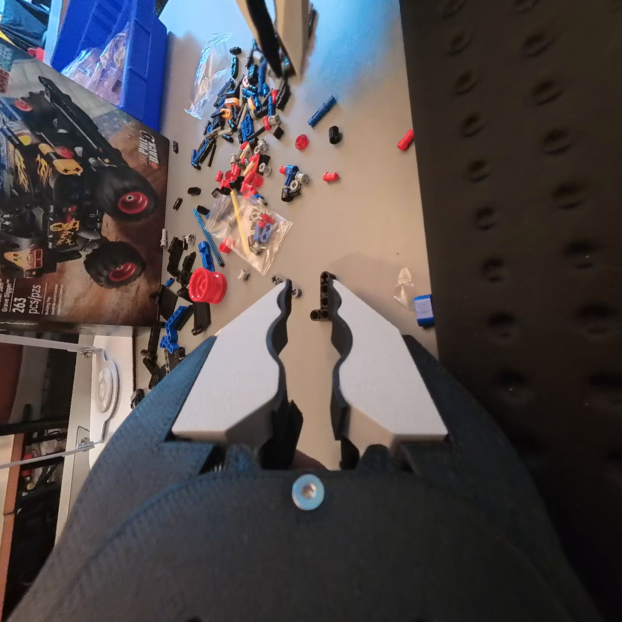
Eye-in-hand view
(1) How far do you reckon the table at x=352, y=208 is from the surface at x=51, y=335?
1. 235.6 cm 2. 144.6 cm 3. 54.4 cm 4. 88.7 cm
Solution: 2
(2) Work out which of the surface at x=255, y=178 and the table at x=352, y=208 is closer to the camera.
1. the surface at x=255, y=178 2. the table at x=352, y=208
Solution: 2
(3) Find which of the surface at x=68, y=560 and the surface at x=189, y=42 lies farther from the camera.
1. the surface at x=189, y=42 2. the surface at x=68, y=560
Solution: 1
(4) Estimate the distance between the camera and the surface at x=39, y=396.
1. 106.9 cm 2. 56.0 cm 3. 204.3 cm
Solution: 1
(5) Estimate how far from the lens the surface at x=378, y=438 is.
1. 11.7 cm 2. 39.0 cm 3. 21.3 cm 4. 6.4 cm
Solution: 4
